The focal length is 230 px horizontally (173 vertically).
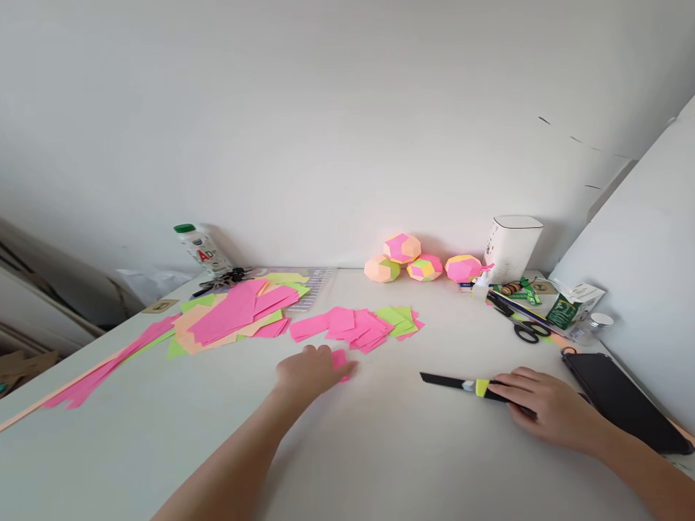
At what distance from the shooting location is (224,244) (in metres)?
0.78

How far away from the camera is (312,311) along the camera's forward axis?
1.834 ft

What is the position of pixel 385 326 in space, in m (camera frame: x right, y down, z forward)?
(0.078, 0.179, 0.462)

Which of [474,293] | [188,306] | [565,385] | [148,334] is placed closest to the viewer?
[565,385]

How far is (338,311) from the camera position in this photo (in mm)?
540

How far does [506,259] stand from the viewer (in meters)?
0.46

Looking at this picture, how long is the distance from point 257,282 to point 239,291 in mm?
51

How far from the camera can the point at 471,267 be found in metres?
0.49

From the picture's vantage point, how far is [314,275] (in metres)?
0.70

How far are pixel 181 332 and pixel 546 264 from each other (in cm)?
88.8

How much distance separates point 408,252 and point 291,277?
14.67 inches

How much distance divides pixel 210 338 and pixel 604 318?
737mm

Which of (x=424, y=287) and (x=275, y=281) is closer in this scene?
(x=424, y=287)

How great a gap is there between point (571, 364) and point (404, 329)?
0.28 meters

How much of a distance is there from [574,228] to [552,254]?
0.10m

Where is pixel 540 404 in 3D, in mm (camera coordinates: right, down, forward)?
(222, 224, 221)

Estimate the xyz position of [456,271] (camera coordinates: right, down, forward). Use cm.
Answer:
(26.5, 3.5, 51.8)

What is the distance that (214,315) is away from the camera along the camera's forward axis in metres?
0.62

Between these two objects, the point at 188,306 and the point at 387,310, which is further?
the point at 188,306

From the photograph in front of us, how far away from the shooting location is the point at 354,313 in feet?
1.71

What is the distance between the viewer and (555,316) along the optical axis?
0.37 meters

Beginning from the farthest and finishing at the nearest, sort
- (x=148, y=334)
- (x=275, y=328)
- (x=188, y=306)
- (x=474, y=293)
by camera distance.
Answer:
(x=188, y=306)
(x=148, y=334)
(x=275, y=328)
(x=474, y=293)

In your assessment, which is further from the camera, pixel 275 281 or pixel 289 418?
pixel 275 281
